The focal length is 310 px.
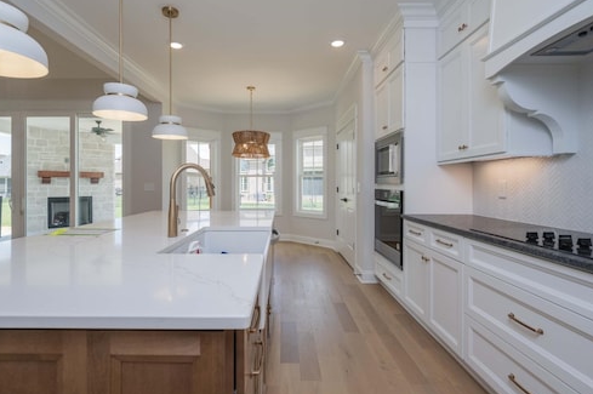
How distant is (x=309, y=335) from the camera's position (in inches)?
95.1

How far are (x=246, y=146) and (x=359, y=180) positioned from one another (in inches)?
58.7

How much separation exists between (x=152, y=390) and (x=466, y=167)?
9.14 feet

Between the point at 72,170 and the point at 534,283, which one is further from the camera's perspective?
the point at 72,170

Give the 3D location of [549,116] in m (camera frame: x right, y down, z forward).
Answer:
(1.42, -0.45, 1.78)

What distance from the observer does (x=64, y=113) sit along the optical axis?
4.23 m

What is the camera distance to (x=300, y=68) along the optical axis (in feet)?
12.9

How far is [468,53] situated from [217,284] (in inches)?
94.3

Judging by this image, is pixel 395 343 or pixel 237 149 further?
pixel 237 149

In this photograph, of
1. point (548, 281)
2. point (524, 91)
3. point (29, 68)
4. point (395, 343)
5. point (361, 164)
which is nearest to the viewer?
point (29, 68)

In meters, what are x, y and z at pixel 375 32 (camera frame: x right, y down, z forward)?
(0.78, -1.66, 3.05)

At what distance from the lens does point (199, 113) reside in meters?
5.76

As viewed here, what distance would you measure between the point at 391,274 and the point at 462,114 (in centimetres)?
158

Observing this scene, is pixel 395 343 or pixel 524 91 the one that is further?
pixel 395 343

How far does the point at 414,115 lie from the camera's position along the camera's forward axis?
107 inches

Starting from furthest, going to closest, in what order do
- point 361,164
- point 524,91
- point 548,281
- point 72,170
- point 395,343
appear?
1. point 72,170
2. point 361,164
3. point 395,343
4. point 524,91
5. point 548,281

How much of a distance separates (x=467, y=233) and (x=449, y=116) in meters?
1.13

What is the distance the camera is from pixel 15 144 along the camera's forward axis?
13.7ft

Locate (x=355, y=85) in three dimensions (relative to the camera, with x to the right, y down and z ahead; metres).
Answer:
(0.76, -1.46, 3.96)

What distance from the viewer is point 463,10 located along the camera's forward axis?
7.50 ft

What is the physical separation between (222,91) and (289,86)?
1.10 meters

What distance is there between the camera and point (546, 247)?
134 cm

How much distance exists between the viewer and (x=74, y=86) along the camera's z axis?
4232 millimetres
